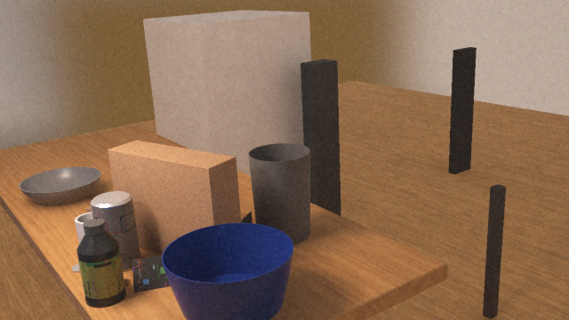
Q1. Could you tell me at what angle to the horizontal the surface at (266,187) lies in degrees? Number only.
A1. 88

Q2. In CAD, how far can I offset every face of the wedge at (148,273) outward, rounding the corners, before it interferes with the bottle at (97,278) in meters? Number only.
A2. 0.012

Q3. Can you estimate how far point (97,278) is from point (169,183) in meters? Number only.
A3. 0.189

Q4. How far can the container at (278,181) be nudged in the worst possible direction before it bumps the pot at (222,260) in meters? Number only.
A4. 0.094

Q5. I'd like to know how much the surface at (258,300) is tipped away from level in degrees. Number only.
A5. 77

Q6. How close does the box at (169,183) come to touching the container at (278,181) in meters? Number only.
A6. 0.052

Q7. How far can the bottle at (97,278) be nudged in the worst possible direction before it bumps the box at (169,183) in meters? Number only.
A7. 0.112

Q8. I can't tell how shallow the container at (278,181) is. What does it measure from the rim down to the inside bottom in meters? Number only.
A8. 0.156

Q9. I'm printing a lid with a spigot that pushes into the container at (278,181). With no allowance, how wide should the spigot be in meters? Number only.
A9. 0.106

